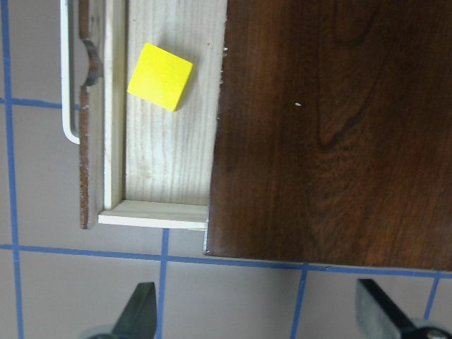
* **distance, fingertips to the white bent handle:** 27.8 centimeters
